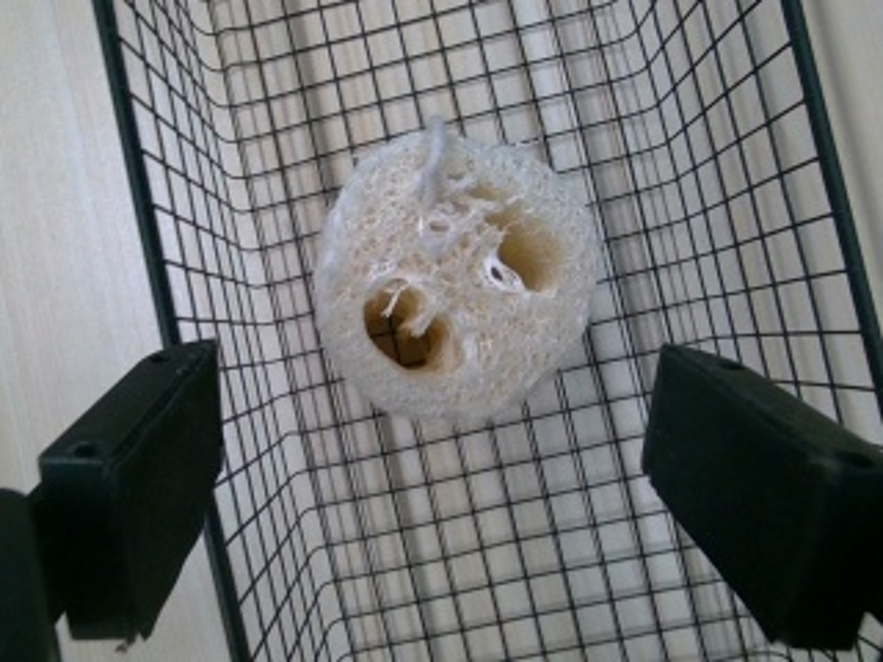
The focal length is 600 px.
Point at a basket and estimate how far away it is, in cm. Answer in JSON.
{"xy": [420, 542], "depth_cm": 20.7}
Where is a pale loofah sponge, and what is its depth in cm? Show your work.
Position in the image: (459, 271)
Opposite edges: (408, 415), (497, 148)
Span in the image = sqrt((497 - 408)**2 + (415 - 148)**2) = 281 px
True span ~ 5.8 cm
Distance from the camera = focal length * true span / span in the image = 600 * 5.8 / 281 = 12.4 cm
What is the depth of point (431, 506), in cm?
20.7
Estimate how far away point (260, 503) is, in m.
0.212
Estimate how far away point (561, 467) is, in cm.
20.4
